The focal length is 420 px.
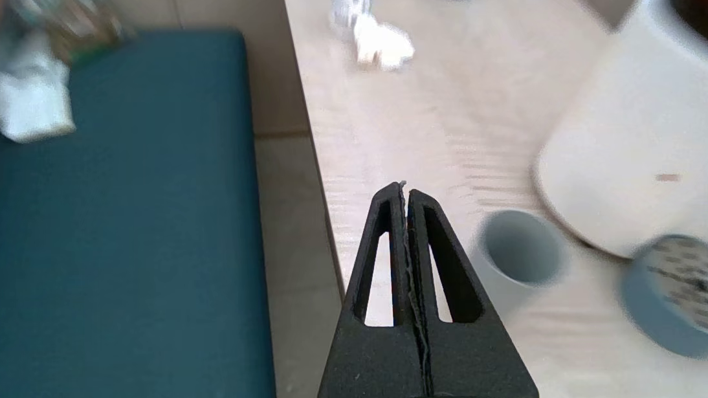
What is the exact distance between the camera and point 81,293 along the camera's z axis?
71.0cm

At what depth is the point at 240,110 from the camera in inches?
41.77

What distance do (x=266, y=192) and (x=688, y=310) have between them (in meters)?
1.24

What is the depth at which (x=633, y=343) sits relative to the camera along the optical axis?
439 mm

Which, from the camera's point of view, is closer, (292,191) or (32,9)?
(32,9)

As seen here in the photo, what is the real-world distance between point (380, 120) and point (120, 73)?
80.7 centimetres

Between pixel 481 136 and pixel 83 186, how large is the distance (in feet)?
2.52

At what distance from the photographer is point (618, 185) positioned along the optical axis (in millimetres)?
442

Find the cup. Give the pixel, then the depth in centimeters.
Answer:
(517, 256), 40.5 centimeters

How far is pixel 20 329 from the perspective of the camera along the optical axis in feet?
2.18

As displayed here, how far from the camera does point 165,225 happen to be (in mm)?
814

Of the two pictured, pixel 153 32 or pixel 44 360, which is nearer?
pixel 44 360

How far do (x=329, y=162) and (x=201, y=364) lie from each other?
38.4 centimetres

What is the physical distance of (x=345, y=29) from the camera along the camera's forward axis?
0.76 m

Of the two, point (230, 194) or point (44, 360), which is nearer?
point (44, 360)

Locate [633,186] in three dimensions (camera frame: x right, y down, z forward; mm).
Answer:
(290, -13, 431)

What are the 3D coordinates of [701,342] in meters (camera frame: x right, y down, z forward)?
(0.355, 0.147, 0.416)

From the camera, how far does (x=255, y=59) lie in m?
1.42
